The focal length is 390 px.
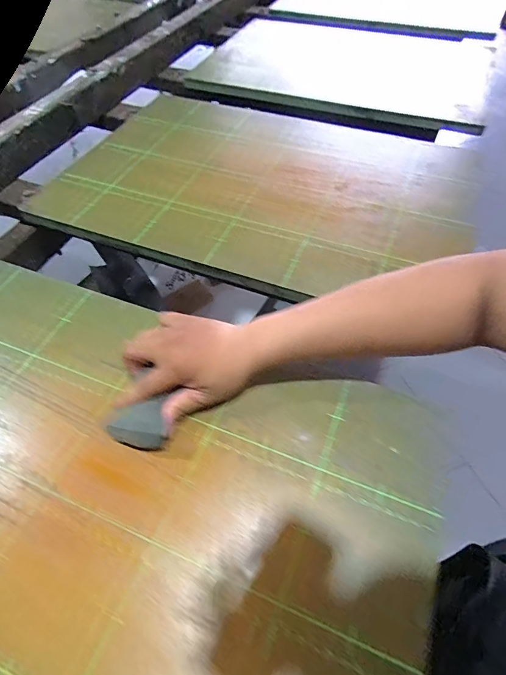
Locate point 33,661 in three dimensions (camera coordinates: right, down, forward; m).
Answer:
(-0.144, 0.213, 0.254)

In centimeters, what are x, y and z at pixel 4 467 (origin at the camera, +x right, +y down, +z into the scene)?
(-21.2, 11.1, 33.0)

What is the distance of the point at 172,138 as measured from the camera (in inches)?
25.61

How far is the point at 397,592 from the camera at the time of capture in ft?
0.90

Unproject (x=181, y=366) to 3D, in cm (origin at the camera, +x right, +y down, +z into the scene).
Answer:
(-6.2, 2.5, 33.2)

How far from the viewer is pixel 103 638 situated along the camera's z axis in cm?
26.2

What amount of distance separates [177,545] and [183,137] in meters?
0.62

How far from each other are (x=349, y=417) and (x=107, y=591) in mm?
234

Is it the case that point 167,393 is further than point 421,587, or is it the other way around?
point 167,393

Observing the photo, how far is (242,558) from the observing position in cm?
29.0

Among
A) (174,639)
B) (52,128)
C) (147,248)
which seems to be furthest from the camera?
(52,128)

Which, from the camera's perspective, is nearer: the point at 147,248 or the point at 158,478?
the point at 158,478

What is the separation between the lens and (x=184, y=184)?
0.58m

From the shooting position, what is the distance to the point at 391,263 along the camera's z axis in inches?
18.78

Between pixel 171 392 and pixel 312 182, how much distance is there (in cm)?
40.0

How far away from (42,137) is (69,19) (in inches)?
34.58

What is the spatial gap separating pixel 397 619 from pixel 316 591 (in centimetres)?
5.7

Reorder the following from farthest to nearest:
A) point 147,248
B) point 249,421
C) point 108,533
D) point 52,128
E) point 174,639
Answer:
point 52,128
point 147,248
point 249,421
point 108,533
point 174,639

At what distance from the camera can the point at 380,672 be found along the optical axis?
0.25 metres

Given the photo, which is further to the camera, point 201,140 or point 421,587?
point 201,140

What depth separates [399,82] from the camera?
1095 millimetres

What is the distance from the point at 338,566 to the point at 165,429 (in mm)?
172

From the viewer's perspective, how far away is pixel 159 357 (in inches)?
13.37
